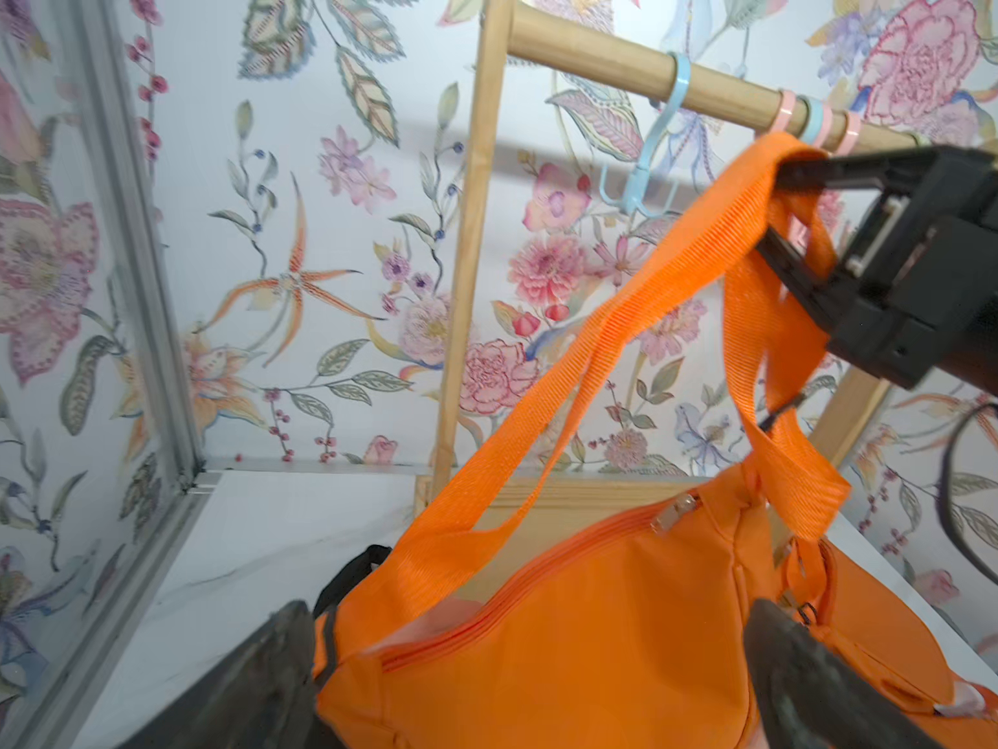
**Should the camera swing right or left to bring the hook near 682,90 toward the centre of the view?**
right

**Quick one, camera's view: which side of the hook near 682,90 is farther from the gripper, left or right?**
right

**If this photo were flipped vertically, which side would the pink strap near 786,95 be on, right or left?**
right

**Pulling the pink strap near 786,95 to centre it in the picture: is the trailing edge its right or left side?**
right

